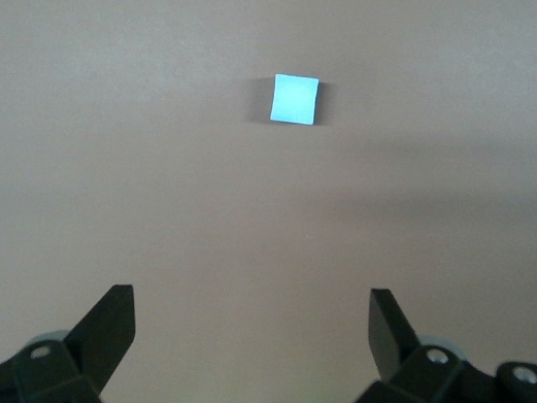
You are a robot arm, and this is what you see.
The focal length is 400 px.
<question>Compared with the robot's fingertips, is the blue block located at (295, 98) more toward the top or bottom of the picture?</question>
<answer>top</answer>
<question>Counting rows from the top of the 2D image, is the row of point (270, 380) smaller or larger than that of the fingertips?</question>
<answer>larger</answer>
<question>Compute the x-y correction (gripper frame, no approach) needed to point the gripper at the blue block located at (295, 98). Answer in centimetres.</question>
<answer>3 centimetres to the right, 11 centimetres up</answer>
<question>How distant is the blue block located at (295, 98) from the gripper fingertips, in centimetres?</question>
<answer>40 centimetres</answer>
